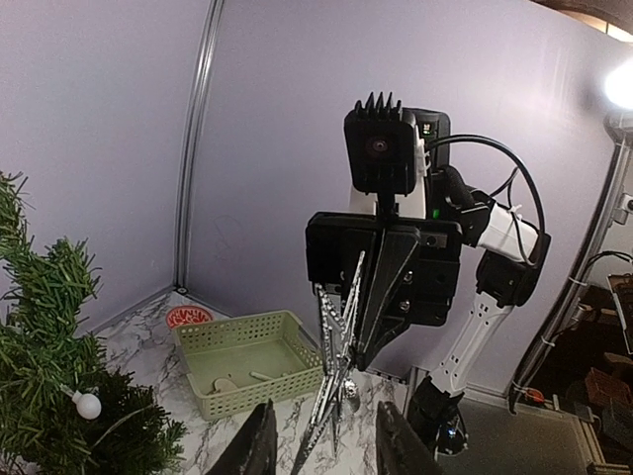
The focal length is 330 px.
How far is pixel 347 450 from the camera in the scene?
21.10 inches

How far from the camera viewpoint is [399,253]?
18.0 cm

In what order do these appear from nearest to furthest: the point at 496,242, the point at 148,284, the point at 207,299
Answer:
the point at 496,242 → the point at 148,284 → the point at 207,299

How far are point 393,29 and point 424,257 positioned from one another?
2.052 feet

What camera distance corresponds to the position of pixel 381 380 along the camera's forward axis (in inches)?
29.29

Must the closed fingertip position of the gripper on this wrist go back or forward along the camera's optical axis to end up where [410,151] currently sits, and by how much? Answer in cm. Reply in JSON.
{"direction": "forward", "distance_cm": 7.4}

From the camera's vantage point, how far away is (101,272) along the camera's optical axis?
2.203 ft

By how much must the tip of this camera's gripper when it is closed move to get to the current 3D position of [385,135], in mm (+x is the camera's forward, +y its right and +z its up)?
(69, 31, 109)

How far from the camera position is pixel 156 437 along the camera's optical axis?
0.202m

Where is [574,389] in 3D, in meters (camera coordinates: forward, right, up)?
(1.236, 1.261, -0.729)

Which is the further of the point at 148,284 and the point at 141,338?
the point at 148,284

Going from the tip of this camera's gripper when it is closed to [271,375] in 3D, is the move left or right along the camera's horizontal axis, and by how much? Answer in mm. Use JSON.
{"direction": "left", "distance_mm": 114}

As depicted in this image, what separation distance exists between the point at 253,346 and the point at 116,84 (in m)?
0.672

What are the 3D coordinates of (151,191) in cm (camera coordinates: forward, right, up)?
(76.7, -43.5, 13.3)

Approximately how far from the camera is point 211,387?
611 mm

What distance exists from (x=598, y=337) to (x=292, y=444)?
150.6 centimetres

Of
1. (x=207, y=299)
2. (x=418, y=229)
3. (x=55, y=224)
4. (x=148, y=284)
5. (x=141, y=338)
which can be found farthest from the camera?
(x=207, y=299)

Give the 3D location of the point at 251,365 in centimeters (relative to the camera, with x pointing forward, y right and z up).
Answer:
(70.5, -16.0, -27.3)

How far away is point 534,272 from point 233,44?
2.726ft

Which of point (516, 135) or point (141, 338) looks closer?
point (516, 135)

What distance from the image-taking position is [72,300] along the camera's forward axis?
0.544ft

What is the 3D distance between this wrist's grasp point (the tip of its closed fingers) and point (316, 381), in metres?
0.611

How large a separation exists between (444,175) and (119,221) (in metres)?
0.718

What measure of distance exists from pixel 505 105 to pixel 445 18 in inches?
8.88

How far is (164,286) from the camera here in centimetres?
91.7

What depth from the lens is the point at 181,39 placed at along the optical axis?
661mm
